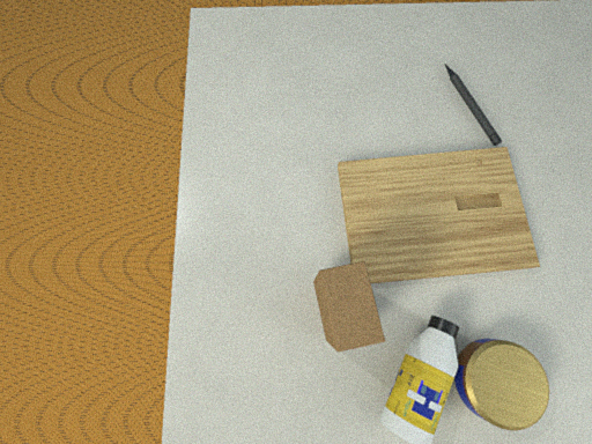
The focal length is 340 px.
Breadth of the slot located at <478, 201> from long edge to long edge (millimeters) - 18mm
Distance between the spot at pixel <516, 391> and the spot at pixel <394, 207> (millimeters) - 225mm
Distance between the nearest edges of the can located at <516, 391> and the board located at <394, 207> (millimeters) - 73mm
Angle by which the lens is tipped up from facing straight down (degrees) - 15°
